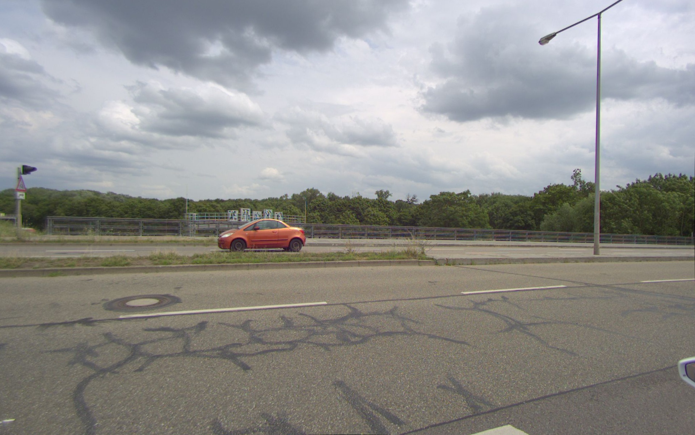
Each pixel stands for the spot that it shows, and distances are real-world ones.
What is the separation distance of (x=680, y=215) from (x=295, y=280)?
2456 inches

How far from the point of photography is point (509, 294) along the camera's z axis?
276 inches

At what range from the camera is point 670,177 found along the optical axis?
51.1 metres

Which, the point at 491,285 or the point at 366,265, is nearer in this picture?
the point at 491,285

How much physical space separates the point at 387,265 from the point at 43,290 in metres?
7.46

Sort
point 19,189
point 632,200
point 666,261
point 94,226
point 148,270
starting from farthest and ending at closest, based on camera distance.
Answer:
1. point 632,200
2. point 94,226
3. point 19,189
4. point 666,261
5. point 148,270

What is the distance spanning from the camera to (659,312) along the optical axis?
6199 mm

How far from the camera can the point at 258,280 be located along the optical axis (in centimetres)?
749

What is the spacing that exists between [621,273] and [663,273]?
141 cm

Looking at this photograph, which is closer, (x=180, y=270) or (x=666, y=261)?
(x=180, y=270)

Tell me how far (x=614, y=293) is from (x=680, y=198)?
5614 centimetres

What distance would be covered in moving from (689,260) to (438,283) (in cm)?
1486

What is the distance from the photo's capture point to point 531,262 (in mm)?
12109

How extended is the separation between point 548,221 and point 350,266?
6358 cm

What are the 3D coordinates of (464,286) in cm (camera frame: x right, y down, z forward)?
(243, 136, 760)

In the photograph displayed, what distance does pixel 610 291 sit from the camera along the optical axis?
758cm

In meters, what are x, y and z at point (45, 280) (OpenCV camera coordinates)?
(-5.84, 1.10, 6.84)

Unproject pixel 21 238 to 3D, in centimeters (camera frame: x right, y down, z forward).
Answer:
(-1544, 83, 1675)

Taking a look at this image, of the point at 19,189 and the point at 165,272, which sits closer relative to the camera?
the point at 165,272

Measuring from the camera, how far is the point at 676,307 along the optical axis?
21.3 feet

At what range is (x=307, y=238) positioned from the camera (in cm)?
1642

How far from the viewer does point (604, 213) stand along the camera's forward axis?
2211 inches

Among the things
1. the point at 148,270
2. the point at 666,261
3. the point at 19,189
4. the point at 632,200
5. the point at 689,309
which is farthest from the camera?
the point at 632,200
